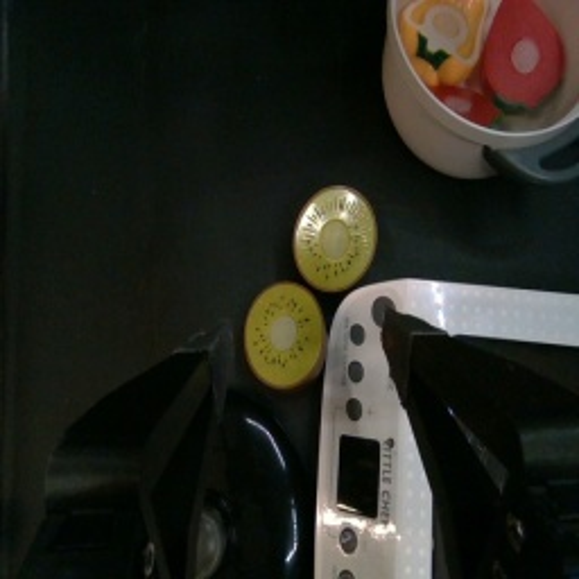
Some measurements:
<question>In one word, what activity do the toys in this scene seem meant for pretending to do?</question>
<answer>Cooking</answer>
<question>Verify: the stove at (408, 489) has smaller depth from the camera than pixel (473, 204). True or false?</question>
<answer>true</answer>
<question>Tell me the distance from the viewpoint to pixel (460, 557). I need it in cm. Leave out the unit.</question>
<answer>9.7</answer>
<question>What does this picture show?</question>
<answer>A robot gripper hovers over a dark surface with toy food pieces, a white container and a white toy cooking panel.</answer>
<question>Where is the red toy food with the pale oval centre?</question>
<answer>In the white pot-like container</answer>
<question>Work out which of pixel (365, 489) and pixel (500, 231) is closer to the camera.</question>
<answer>pixel (365, 489)</answer>
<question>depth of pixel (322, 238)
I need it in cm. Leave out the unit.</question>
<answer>19.6</answer>
